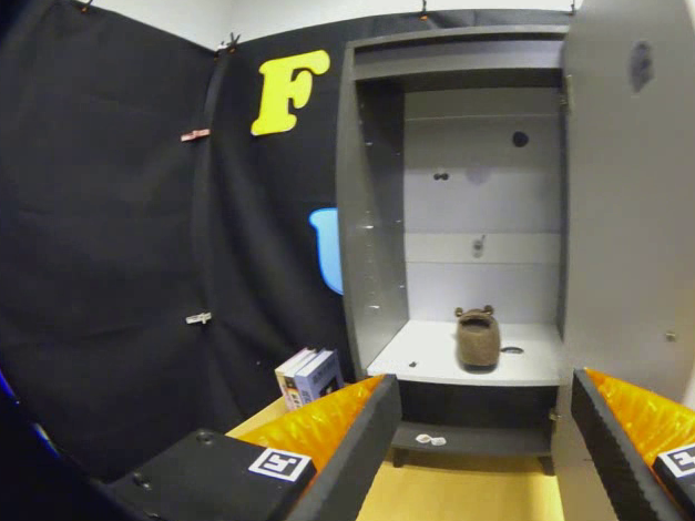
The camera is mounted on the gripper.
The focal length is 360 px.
Euclidean the shoe cabinet at 376,175–the spot at 417,106 (meters) = 0.264
the spot at 447,139 depth (from camera) (meters) = 0.735
sensor-to-spot at 255,395 distance (meters) = 1.203
which farther the shoe cabinet at 376,175 or the spot at 233,108 = spot at 233,108
the spot at 330,317 distance from viewpoint (meters) = 1.054
the spot at 390,318 distance to camera (meters) = 0.723
the spot at 195,272 depth from viewpoint (meters) = 1.164
